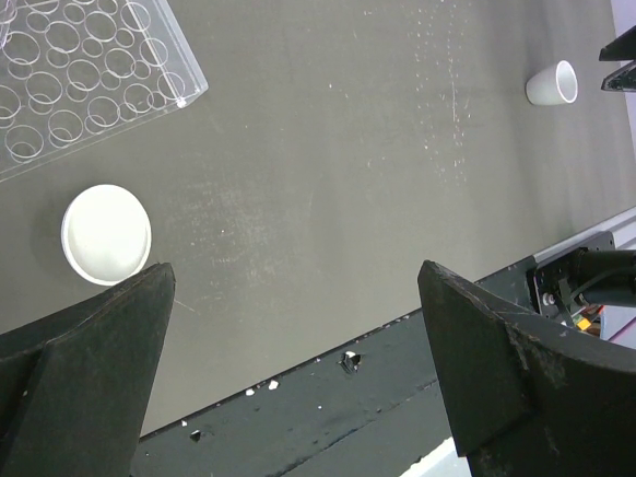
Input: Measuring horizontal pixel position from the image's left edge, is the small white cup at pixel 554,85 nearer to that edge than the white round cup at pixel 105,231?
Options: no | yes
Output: no
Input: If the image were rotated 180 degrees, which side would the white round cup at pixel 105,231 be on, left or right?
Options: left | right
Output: right
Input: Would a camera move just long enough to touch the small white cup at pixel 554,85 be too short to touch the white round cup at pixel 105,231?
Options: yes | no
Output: no
